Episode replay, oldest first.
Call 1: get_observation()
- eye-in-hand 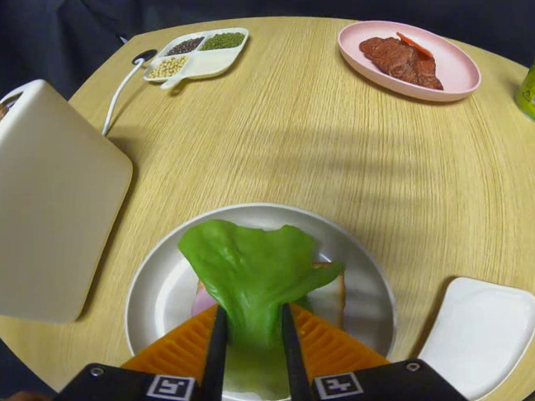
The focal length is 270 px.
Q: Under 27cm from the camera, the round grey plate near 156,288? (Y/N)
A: Y
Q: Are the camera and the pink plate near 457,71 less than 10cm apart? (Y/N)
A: N
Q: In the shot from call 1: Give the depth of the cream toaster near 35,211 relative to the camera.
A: 14.8cm
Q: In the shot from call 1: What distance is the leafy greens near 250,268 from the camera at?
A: 15.3cm
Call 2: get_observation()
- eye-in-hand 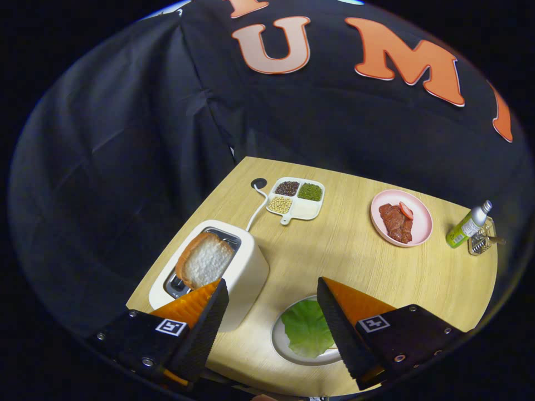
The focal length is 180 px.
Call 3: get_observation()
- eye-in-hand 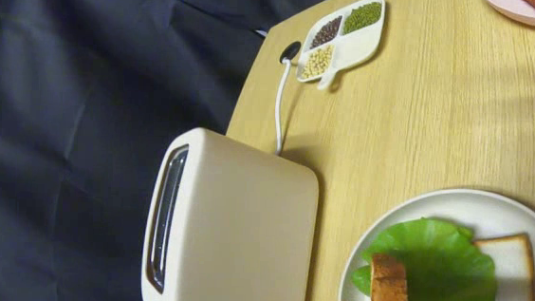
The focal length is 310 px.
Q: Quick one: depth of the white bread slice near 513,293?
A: 13.9cm
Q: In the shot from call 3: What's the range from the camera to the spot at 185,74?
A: 94.2cm
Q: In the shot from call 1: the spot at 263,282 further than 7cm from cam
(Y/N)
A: Y
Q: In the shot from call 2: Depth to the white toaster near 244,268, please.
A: 24.3cm
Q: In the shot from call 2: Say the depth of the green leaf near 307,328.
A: 25.2cm
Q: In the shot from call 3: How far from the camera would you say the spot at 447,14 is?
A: 30.9cm
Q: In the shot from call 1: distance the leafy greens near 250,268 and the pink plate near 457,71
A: 39.9cm
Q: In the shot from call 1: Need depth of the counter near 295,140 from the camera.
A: 26.3cm
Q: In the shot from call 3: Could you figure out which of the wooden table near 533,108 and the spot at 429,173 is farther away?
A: the spot at 429,173
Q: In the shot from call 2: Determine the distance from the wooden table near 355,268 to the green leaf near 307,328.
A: 19.1cm
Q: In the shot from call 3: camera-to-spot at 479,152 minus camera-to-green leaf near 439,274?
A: 3.5cm
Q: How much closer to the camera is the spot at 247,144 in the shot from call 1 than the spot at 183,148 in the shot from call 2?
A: 52.3cm
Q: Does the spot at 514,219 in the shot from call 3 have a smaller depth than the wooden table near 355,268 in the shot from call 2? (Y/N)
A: Y
